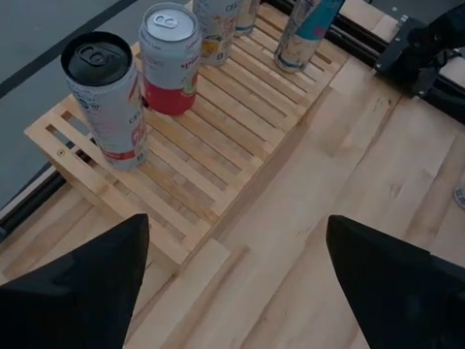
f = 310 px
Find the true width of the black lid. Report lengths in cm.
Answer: 5
